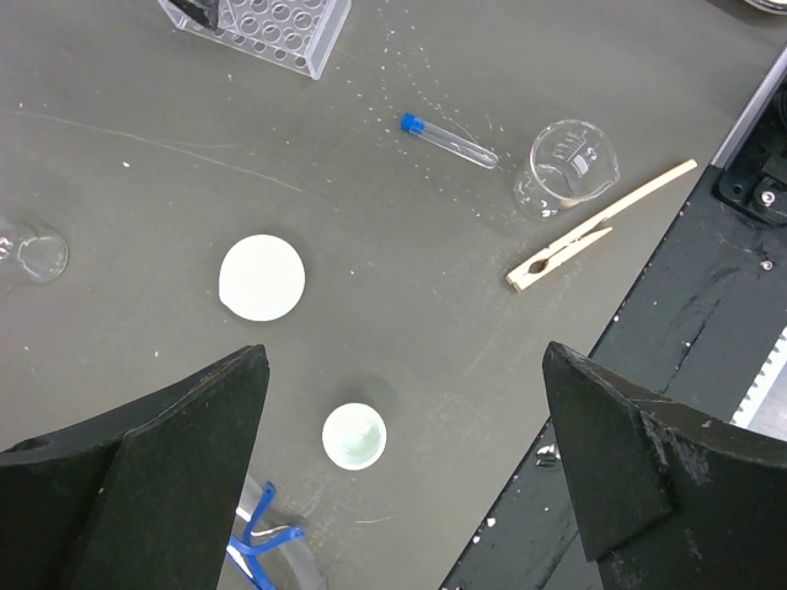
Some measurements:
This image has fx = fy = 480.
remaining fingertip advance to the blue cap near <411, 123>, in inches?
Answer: roughly 10.9 in
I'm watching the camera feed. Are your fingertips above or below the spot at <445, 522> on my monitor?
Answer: above
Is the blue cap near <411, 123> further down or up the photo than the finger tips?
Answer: up
